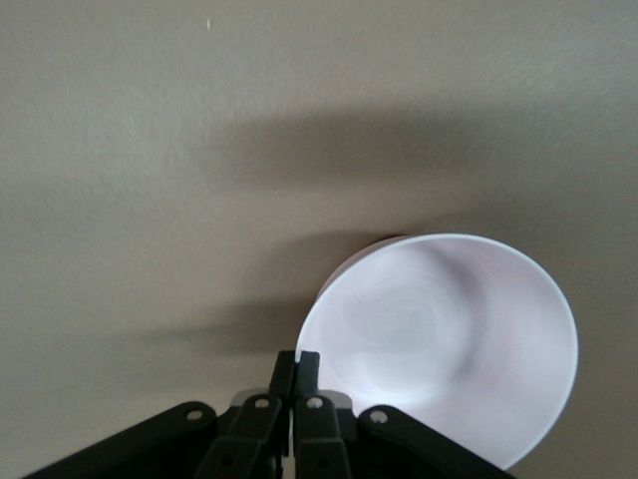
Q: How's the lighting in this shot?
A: It's fairly dim, with soft shadows on the surface and a brighter patch inside the container.
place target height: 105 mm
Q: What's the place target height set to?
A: The place target height is 105 mm.
Q: Relative to the camera, is the spot at pixel (52, 99) nearer than the spot at pixel (130, 404)? Return JSON.
A: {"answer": true}
Q: Depth estimate for the pink bowl at (449, 330), please. (Unit: centimeters) Return JSON.
A: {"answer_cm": 19.9}
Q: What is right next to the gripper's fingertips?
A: The rim of a round, pale, hollow container is right at the fingertips.
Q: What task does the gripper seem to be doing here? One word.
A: Grasping
